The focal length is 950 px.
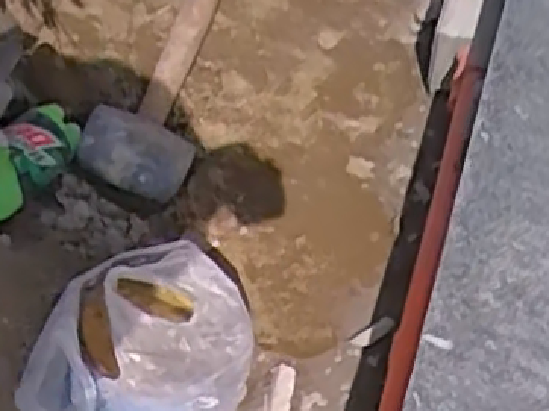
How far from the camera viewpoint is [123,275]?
25.72 inches

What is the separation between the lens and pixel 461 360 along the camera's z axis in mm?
574

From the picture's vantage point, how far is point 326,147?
87.0 cm

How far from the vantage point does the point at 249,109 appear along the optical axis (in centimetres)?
91.0

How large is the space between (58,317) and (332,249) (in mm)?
263

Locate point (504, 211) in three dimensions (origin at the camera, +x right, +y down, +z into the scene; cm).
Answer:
(15.1, 0.5, 63.8)

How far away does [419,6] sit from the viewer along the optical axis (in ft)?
3.202

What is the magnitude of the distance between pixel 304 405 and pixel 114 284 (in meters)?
0.176

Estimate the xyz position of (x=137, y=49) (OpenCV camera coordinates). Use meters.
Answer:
(-0.136, -0.154, 0.942)

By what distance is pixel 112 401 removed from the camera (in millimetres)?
612

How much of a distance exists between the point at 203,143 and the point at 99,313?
244mm

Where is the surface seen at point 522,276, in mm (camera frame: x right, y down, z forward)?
(157, 46, 611)

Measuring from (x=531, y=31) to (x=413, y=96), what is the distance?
171mm

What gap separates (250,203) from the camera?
844 mm

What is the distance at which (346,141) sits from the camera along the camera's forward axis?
0.871 meters

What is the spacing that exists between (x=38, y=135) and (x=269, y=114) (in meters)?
0.233

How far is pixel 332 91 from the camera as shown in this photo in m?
0.928

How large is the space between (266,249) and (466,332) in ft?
0.864
